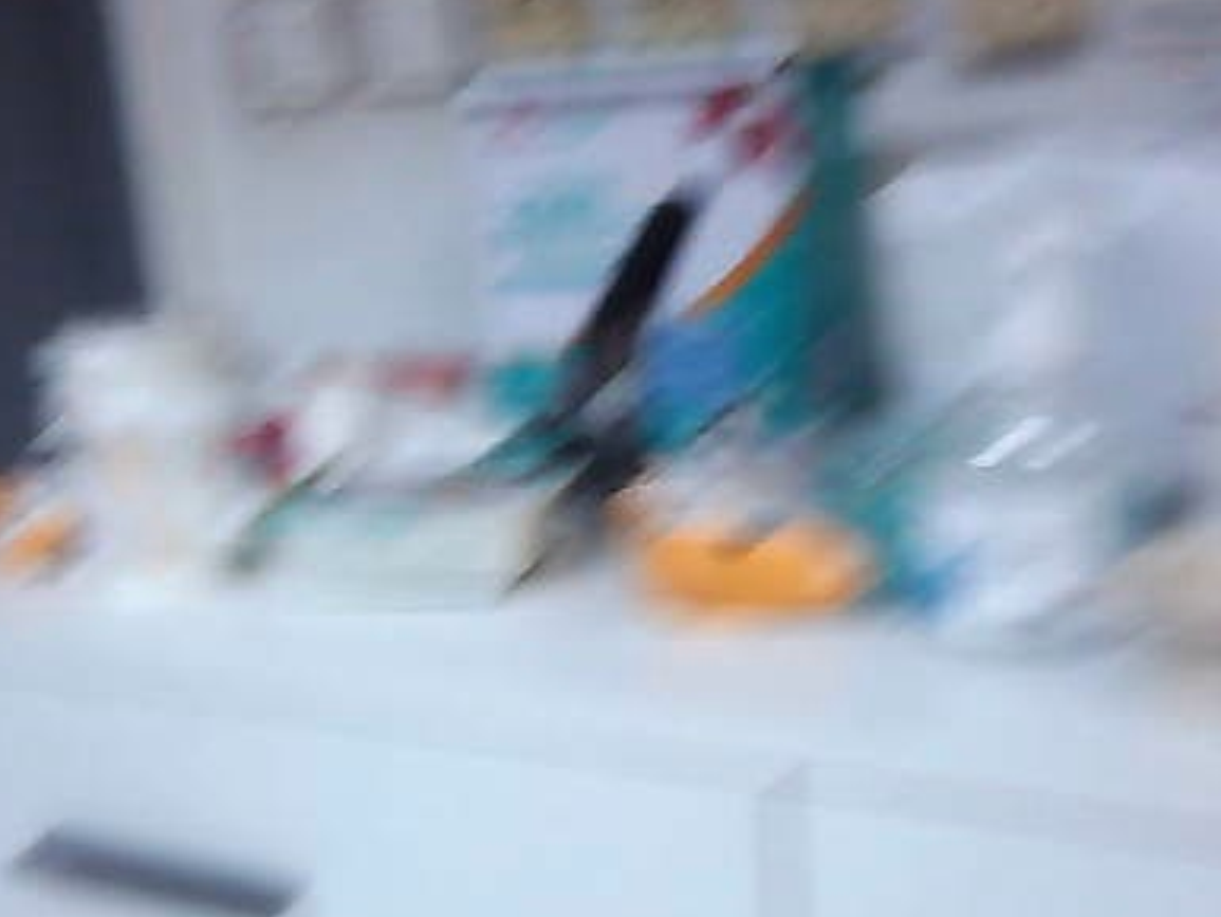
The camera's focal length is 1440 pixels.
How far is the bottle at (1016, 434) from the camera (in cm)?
53.3
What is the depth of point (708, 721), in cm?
50.3
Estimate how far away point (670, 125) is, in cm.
93.3
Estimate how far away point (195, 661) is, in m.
0.604
